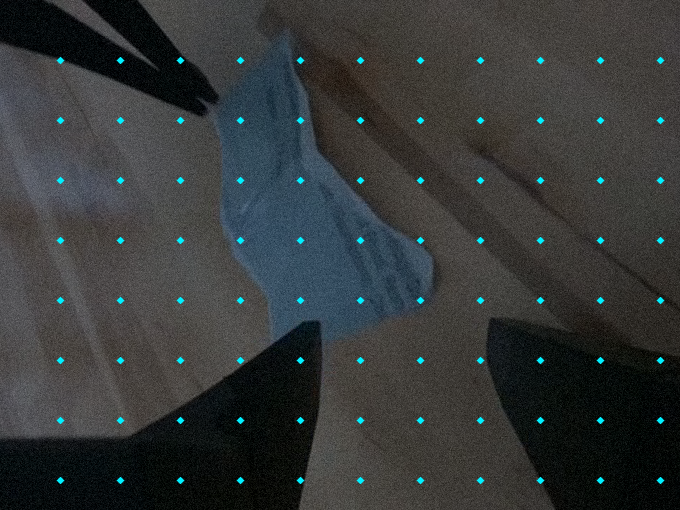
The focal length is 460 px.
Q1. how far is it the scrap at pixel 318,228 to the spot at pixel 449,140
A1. Roughly 0.052 m

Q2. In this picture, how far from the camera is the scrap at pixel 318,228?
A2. Roughly 0.153 m

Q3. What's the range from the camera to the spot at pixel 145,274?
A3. Roughly 0.217 m

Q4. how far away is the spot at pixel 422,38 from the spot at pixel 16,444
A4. Roughly 0.132 m

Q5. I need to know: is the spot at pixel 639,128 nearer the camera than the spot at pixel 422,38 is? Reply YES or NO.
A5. YES

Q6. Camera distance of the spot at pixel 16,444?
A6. Roughly 0.041 m

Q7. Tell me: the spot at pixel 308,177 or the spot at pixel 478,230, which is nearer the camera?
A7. The spot at pixel 478,230

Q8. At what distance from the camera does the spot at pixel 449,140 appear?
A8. Roughly 0.126 m

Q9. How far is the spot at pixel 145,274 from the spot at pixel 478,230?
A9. Roughly 0.161 m

